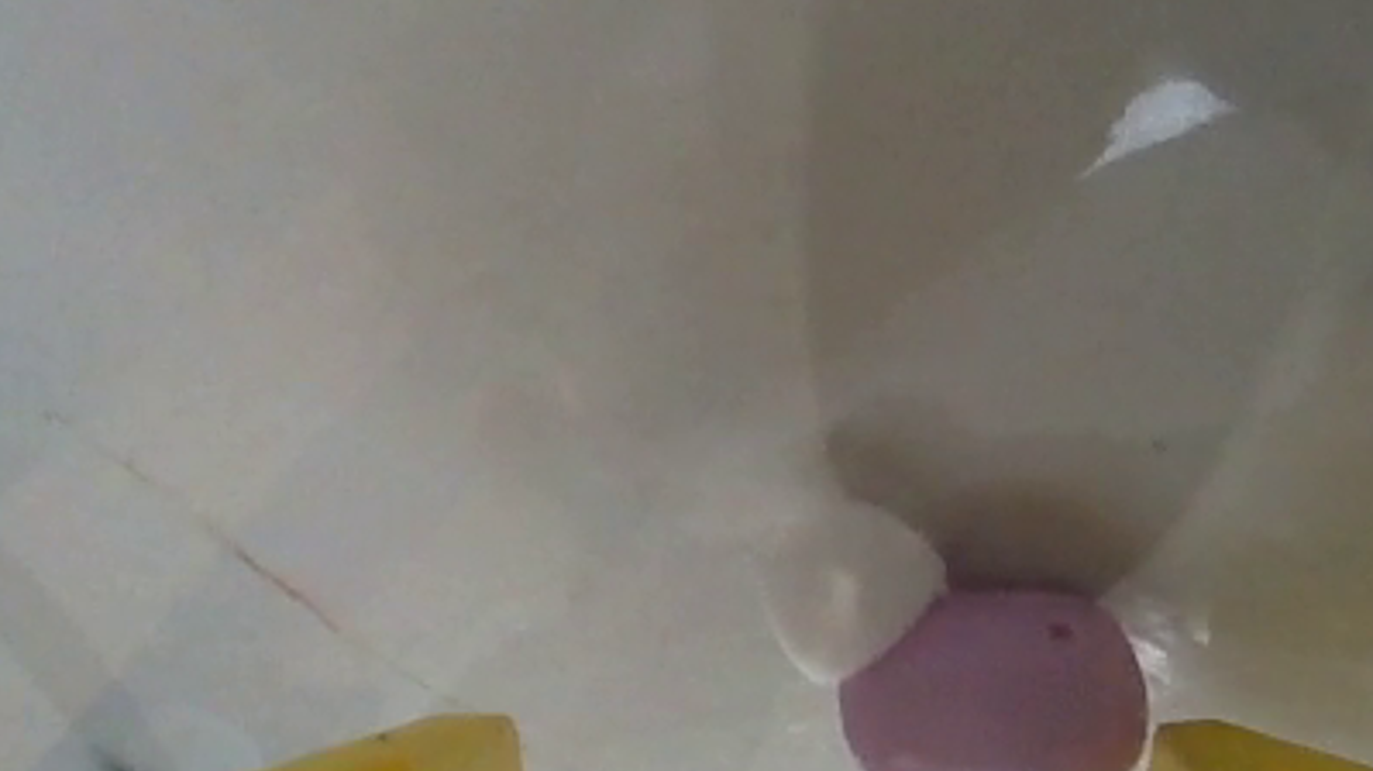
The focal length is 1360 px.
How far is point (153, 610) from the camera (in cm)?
15.8
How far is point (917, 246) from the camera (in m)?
0.079
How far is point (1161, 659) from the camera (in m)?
0.095
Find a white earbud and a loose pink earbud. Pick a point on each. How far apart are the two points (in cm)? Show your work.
White earbud: at (851, 586), depth: about 9.2 cm
Loose pink earbud: at (996, 696), depth: about 8.7 cm
Difference in the image plane: about 1.1 cm
Depth difference = 9.2 - 8.7 = 0.5 cm
Straight-line distance = sqrt(difference in the image plane^2 + depth difference^2) = sqrt(1.1^2 + 0.5^2) = 1.2 cm
